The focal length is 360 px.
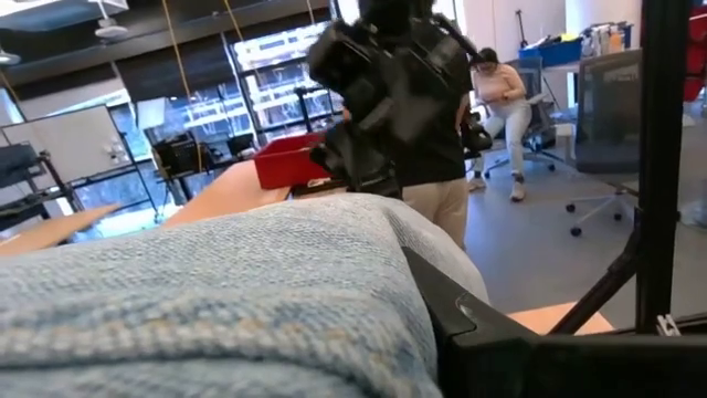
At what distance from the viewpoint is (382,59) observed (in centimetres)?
31.1

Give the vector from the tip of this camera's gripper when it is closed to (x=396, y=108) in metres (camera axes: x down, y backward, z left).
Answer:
(-0.101, -0.207, -0.025)

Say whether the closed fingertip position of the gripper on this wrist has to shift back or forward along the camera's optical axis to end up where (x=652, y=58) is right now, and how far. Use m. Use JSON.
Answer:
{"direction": "forward", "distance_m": 0.314}

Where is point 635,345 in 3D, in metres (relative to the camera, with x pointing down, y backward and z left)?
(0.014, -0.035, -0.027)

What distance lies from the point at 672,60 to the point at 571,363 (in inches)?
21.33

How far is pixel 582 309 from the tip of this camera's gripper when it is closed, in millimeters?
630

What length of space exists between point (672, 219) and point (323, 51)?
1.691 ft

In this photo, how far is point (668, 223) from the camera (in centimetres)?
48.7

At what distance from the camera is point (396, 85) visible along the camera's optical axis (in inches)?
12.32

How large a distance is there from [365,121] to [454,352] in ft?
0.94

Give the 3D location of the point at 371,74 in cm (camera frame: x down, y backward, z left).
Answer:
(-11.3, -31.6, -1.3)

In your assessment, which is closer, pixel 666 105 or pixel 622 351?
pixel 622 351

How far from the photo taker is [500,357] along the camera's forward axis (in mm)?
42

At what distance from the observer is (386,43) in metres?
0.31

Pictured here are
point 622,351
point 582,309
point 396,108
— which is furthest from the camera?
point 582,309

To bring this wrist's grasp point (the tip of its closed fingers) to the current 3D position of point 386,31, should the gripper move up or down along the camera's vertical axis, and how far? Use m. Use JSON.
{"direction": "up", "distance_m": 0.171}

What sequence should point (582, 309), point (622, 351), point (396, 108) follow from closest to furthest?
point (622, 351), point (396, 108), point (582, 309)

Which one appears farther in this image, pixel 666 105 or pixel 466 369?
pixel 666 105

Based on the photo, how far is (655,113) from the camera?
437 millimetres

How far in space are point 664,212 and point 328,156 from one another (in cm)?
46.7

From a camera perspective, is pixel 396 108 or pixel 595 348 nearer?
pixel 595 348

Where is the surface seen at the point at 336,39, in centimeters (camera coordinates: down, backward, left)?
(-14.1, -30.9, 1.8)

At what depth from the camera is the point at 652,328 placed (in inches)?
22.51

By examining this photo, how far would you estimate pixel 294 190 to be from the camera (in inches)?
66.75

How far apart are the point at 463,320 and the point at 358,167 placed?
27.8 cm

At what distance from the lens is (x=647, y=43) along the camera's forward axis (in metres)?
0.42
